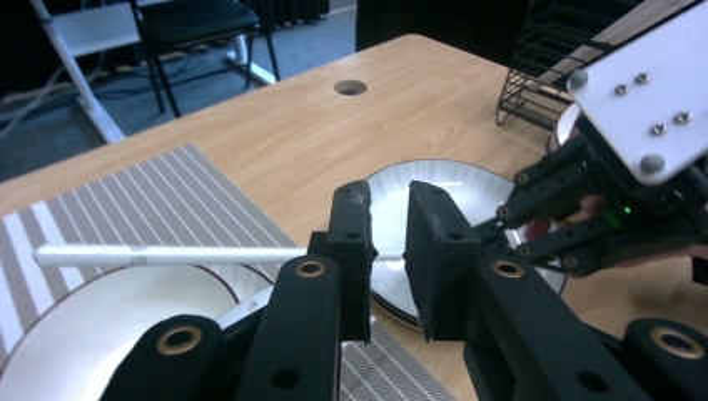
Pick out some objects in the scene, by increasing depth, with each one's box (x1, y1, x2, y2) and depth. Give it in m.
1. white plate: [0, 267, 235, 401]; 0.200 m
2. white plate: [367, 160, 564, 326]; 0.348 m
3. striped gray placemat: [0, 145, 453, 399]; 0.364 m
4. black chair: [129, 0, 281, 117]; 1.214 m

